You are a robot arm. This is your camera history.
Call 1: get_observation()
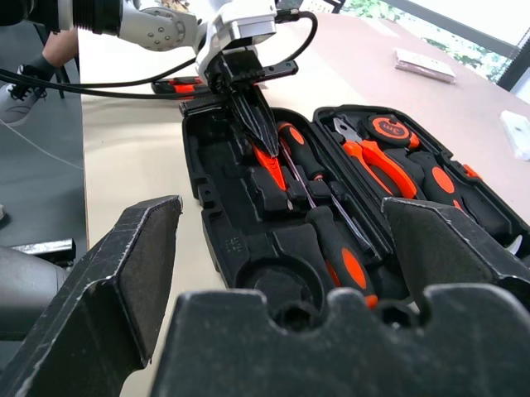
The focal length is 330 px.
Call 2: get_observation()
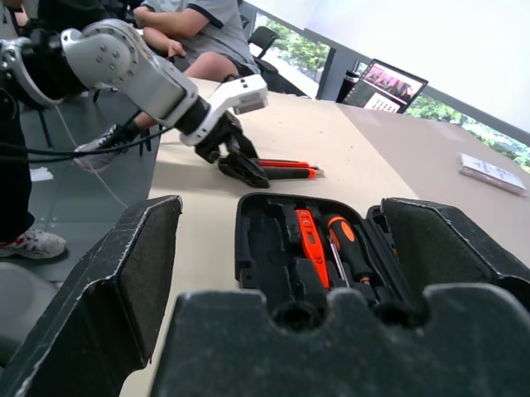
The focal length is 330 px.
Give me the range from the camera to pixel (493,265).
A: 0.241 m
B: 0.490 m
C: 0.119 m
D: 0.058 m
D
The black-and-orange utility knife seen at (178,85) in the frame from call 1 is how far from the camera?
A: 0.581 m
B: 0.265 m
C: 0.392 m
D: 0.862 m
C
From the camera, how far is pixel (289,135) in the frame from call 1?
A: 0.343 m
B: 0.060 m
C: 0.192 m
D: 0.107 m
A
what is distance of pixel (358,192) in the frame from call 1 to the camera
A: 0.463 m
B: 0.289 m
B
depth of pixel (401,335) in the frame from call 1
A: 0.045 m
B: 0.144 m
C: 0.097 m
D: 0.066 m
A
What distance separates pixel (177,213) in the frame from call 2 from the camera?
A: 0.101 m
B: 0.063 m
A
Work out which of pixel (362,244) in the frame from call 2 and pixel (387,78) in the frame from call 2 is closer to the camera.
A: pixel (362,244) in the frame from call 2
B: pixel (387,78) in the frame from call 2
A
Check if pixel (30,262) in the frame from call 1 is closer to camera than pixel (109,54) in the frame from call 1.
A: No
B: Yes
B
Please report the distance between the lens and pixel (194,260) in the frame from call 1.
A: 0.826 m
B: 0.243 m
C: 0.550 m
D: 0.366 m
B
